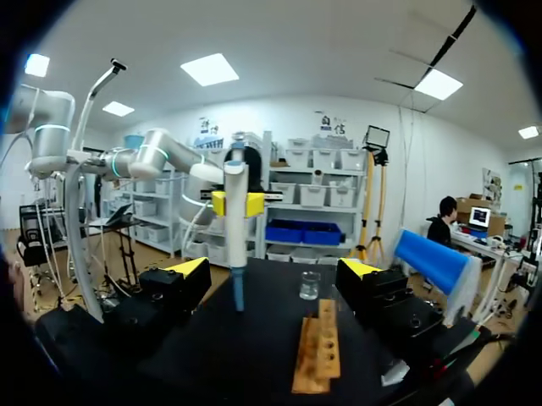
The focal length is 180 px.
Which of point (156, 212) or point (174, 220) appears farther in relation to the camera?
point (156, 212)

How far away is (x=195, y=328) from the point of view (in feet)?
1.070

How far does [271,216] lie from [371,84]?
2405 millimetres

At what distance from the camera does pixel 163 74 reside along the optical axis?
1.681 metres

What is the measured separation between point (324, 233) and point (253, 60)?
7.163 ft

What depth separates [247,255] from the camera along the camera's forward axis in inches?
81.60

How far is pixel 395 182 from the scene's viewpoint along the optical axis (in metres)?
2.193

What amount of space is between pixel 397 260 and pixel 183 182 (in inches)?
135.05

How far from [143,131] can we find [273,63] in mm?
3351

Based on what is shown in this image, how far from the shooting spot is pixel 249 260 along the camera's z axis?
0.843 meters

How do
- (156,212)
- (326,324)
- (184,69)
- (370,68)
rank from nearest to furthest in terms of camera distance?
(326,324)
(370,68)
(184,69)
(156,212)

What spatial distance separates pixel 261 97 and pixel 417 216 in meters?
3.141

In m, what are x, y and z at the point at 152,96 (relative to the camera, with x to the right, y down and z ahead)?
(-2.141, -1.776, 2.195)

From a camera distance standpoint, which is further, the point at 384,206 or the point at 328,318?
the point at 384,206

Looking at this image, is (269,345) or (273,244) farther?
(273,244)

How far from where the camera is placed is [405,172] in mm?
2158

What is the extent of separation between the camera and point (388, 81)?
1.628m

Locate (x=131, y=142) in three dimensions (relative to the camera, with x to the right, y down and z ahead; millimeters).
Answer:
(-2707, -1044, 2464)

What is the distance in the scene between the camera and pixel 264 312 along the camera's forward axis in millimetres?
441

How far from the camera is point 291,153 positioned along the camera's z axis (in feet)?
6.761

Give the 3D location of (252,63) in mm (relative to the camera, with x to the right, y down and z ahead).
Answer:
(-267, -1650, 1726)

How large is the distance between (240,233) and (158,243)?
3104 millimetres

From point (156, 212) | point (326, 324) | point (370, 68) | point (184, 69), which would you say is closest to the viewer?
point (326, 324)
